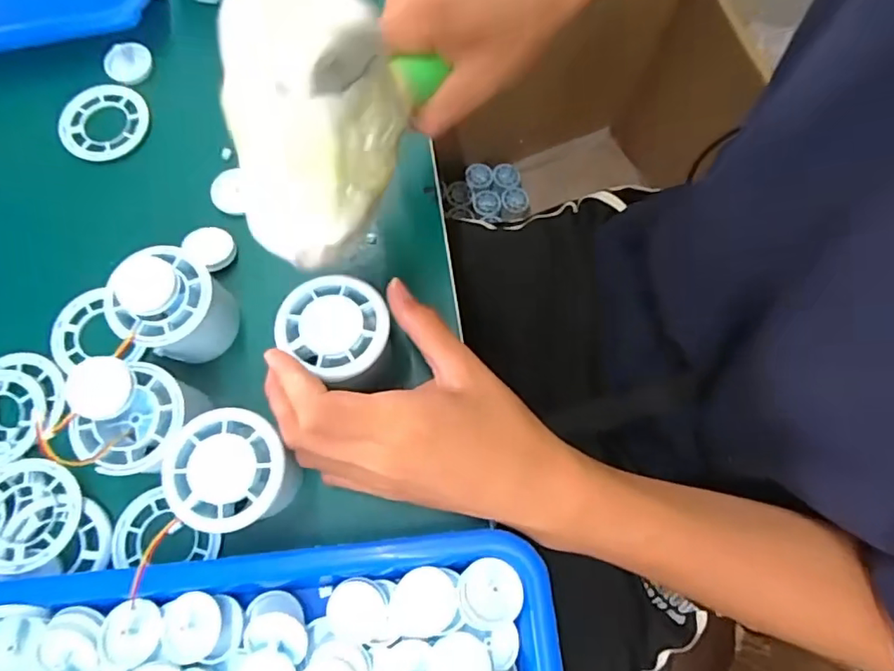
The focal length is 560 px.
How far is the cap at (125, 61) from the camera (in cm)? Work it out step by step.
Edge pixels: (102, 63), (153, 63)
Physical span ≈ 3.6 cm
Span in pixels = 153 - 102 = 51 px
Distance = focal length · physical span / span in pixels = 560 · 3.6 / 51 = 39.5 cm
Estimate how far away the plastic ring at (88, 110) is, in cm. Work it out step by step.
Edge pixels: (57, 122), (150, 122)
Physical span ≈ 6.4 cm
Span in pixels = 150 - 57 = 93 px
Distance = focal length · physical span / span in pixels = 560 · 6.4 / 93 = 38.5 cm
